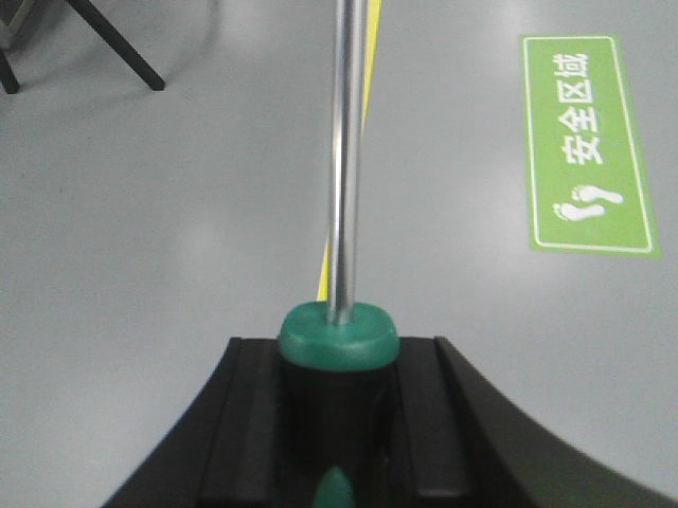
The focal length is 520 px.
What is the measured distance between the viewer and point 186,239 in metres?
1.41

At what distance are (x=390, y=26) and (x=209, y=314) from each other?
1.12 metres

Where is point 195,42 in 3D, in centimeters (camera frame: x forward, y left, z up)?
(181.8, 48.5, 66.9)

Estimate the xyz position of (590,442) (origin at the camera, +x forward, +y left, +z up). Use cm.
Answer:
(105.7, -50.4, -40.9)

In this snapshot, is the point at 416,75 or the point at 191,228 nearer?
the point at 191,228

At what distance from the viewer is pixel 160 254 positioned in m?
1.39

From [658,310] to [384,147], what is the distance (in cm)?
78.2

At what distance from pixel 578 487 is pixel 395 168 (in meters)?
1.41

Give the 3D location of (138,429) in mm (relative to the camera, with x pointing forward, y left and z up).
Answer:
(1177, 439, -425)

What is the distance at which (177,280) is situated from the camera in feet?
4.43

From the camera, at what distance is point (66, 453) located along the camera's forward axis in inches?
45.97

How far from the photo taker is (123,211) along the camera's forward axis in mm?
1478

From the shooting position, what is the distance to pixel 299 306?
0.12m

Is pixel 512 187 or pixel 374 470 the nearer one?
pixel 374 470

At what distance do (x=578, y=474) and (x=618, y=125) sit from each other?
1591 millimetres

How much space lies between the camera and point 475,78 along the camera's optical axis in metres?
1.60

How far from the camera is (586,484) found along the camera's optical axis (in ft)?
0.24

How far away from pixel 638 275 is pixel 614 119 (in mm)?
482

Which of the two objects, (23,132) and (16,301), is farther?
(23,132)

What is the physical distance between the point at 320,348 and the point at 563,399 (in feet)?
3.77

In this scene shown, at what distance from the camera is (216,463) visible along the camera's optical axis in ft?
0.29

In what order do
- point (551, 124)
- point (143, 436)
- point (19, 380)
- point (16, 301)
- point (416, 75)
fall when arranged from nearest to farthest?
point (143, 436), point (19, 380), point (16, 301), point (551, 124), point (416, 75)

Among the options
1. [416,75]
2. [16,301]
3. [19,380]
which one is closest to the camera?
[19,380]
